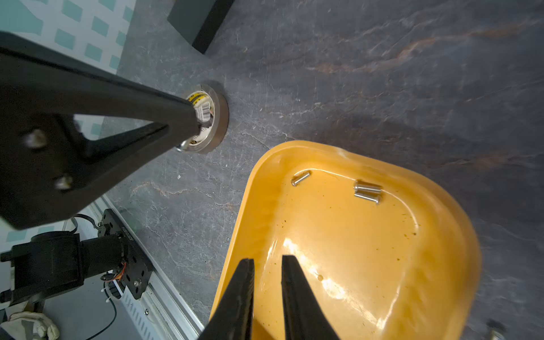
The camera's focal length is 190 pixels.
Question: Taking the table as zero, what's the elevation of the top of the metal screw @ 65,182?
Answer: 189 mm.

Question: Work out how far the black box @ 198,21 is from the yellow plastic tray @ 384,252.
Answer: 381 mm.

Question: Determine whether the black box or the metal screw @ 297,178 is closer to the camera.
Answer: The metal screw.

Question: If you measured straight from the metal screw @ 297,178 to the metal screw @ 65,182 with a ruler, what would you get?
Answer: 185 mm.

